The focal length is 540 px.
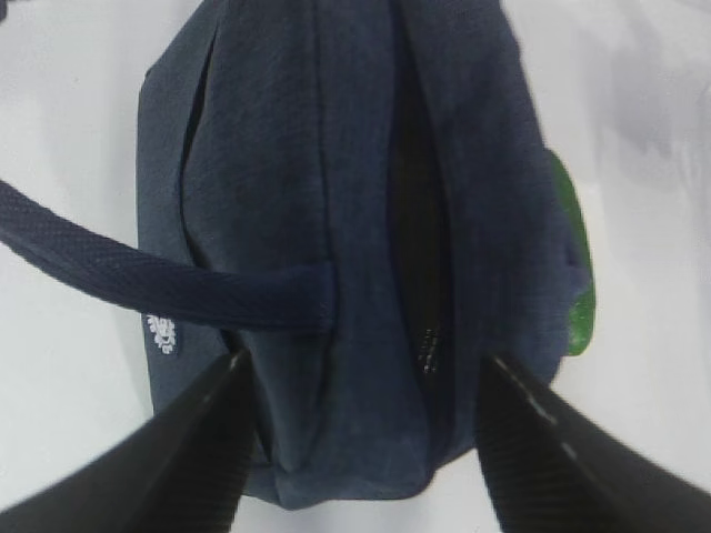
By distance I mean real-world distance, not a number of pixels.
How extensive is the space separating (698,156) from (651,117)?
7.0 cm

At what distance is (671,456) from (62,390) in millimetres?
440

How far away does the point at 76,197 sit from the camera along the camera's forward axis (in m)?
0.28

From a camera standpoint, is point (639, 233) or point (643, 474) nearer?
point (643, 474)

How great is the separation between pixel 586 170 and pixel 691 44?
0.854 ft

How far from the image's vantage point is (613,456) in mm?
84

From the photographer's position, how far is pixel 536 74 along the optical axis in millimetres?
467

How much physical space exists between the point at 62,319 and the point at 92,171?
77 mm

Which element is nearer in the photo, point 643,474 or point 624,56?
point 643,474

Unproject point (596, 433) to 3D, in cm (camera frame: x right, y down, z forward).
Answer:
(4.0, 3.1, 9.1)

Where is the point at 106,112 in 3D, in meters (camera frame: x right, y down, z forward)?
(-0.134, -0.073, 0.296)

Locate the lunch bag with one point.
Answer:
(367,222)

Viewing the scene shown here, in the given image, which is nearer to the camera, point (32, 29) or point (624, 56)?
point (32, 29)

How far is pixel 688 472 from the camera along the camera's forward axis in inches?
17.36

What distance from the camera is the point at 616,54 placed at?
527 millimetres

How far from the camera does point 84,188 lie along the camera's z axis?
0.927 ft

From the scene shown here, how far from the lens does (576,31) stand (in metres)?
0.51

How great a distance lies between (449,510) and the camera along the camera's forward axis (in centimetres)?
33.5
